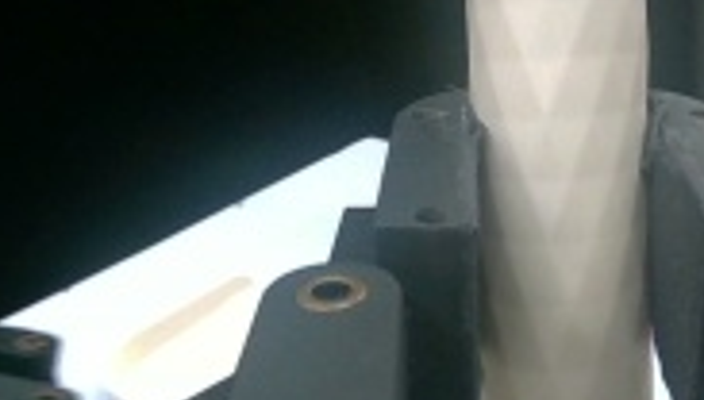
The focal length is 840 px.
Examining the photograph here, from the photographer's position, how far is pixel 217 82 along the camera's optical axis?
129.2cm

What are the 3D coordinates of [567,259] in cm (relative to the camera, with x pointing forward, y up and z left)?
(8.7, -0.6, -2.3)

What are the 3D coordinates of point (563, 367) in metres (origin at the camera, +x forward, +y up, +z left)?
(0.087, -0.018, -0.022)

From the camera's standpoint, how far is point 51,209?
1160 millimetres

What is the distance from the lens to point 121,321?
0.484 m

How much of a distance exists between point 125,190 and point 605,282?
1.185 m

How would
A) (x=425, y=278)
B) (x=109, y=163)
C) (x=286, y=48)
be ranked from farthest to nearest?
(x=286, y=48)
(x=109, y=163)
(x=425, y=278)

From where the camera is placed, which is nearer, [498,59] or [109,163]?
[498,59]

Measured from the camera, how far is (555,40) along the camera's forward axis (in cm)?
8.6

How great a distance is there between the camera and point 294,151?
1.416 metres

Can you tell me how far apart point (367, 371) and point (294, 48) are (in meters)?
1.340

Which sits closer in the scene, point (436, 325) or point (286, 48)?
point (436, 325)

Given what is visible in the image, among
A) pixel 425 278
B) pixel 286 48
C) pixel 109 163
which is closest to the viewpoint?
pixel 425 278

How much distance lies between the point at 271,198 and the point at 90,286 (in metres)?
0.128

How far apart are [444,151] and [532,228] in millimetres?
13

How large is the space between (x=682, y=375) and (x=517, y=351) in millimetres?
18

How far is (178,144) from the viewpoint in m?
1.265

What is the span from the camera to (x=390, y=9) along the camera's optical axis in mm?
1455

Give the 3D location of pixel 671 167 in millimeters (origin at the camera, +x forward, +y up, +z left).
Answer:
(82, 3, -33)

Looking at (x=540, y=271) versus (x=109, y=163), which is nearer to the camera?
(x=540, y=271)

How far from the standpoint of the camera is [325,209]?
1.832ft

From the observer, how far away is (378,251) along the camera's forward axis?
7.7 centimetres

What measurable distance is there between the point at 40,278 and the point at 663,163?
3.846 ft
